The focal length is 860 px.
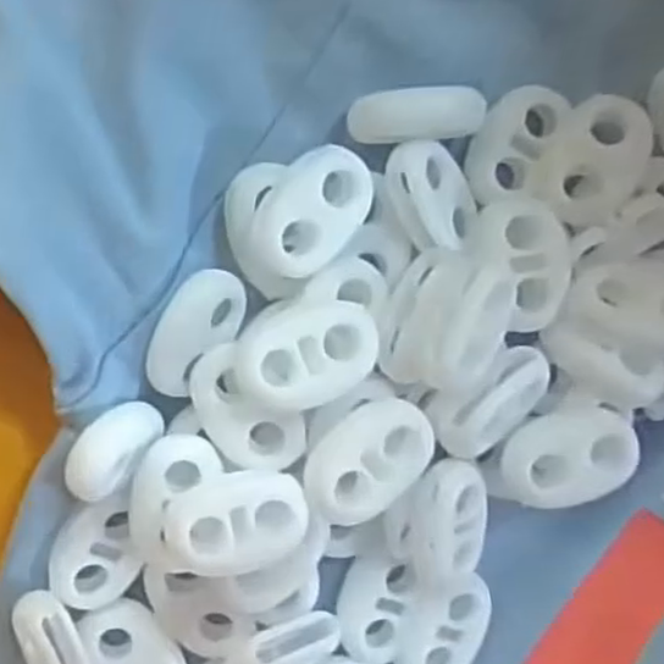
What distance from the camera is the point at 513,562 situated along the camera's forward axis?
16.7cm

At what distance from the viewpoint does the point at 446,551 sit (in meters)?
0.148

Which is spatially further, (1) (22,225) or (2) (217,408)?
(2) (217,408)

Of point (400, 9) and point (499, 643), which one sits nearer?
point (400, 9)

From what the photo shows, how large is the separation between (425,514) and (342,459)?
20mm

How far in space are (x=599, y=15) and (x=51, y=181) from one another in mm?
99

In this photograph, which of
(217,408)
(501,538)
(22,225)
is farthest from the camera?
(501,538)

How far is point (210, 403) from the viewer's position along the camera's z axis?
0.453ft

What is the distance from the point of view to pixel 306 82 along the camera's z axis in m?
0.144

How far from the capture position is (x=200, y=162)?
0.140m

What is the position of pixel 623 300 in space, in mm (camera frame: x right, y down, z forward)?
(47, -5, 150)

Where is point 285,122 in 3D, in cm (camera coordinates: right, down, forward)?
(-0.8, -3.5, 14.5)

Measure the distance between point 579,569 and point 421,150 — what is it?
3.26 inches

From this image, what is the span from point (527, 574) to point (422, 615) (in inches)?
0.93

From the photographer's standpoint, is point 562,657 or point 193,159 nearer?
point 193,159

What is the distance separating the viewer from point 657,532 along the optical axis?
0.169 meters

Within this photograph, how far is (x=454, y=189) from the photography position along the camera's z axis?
14.7cm

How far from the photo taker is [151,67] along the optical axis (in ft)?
0.436

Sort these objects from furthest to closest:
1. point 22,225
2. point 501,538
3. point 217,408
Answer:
point 501,538
point 217,408
point 22,225

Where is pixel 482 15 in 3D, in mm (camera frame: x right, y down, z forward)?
(25, -54, 150)

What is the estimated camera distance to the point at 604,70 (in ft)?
0.513

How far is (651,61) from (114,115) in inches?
3.69
